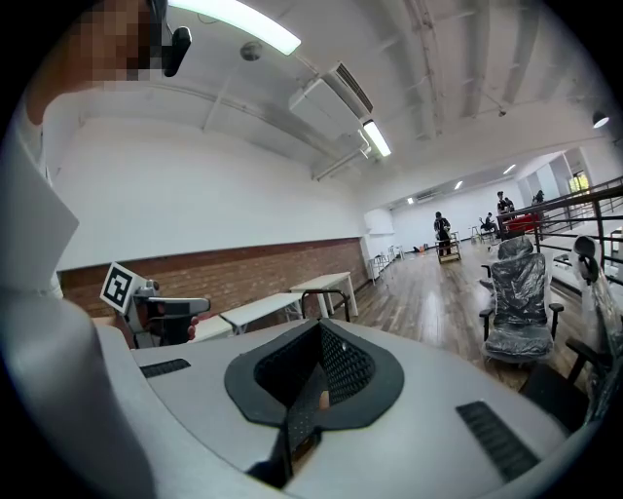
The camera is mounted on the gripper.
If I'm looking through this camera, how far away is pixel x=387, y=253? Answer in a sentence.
That's 553cm.
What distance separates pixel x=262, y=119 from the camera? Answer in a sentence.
It's 153cm away.
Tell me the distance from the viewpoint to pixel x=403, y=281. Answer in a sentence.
I'd estimate 335cm.
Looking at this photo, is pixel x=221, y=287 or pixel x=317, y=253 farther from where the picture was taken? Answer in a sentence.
Pixel x=317, y=253 is further.
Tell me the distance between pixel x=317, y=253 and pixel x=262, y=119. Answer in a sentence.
They're about 231cm apart.
